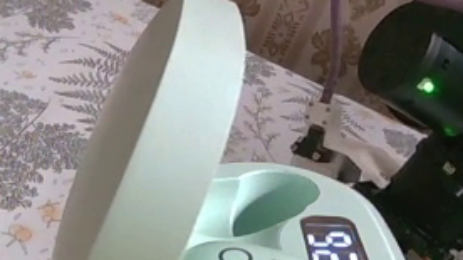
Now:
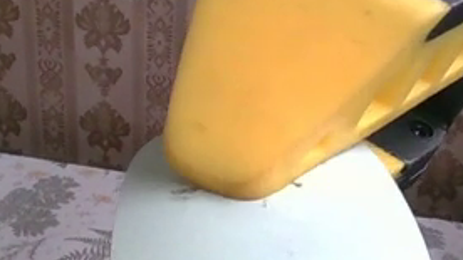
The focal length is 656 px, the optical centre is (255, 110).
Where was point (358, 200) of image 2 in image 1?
moved
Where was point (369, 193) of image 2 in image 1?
moved
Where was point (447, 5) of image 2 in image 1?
moved
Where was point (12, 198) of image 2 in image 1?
out of view
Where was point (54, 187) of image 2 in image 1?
out of view
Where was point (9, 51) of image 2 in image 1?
out of view
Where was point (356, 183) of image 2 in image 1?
moved
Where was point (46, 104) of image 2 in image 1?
out of view
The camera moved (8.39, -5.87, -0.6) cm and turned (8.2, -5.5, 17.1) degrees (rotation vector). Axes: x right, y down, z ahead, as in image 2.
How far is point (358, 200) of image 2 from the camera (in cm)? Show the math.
In image 1: it moved, so can't triangulate
Estimated depth ≈ 8.4 cm
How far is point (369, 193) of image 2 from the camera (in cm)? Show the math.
In image 1: it moved, so can't triangulate
Estimated depth ≈ 8.6 cm
